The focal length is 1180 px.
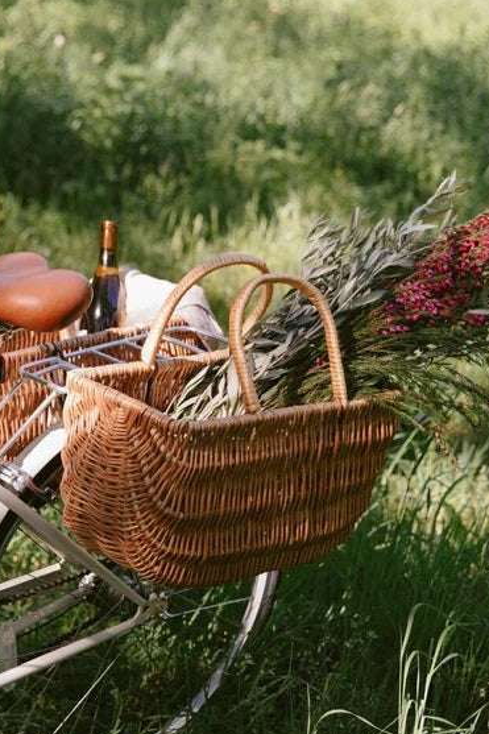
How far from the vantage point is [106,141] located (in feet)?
19.2

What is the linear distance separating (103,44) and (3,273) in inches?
221

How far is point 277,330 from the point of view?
229cm

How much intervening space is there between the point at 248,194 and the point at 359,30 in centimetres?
314

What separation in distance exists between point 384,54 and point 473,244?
589cm

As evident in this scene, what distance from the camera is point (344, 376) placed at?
214 centimetres

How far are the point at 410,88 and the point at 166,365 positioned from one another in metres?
4.97

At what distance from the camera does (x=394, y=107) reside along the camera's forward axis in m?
6.64

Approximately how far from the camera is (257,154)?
5.94 meters

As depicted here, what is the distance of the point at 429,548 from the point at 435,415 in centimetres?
97

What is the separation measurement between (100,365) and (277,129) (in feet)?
13.3

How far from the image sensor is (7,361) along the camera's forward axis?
2.40 metres

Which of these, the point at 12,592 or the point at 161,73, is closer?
the point at 12,592

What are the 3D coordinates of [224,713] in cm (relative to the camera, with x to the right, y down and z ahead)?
(-5, 80, 267)

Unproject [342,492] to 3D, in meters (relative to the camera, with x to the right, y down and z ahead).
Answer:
(0.18, 0.23, 2.15)

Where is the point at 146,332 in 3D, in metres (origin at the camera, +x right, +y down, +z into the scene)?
(-0.21, -0.07, 2.54)

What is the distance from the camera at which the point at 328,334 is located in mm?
2056

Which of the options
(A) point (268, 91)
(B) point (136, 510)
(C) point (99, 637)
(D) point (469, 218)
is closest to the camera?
(B) point (136, 510)

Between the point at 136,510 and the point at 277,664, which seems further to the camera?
the point at 277,664

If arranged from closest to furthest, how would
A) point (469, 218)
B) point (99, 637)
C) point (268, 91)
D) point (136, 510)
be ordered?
point (136, 510) → point (99, 637) → point (469, 218) → point (268, 91)

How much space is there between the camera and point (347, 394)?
6.92ft

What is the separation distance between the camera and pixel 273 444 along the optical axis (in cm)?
199
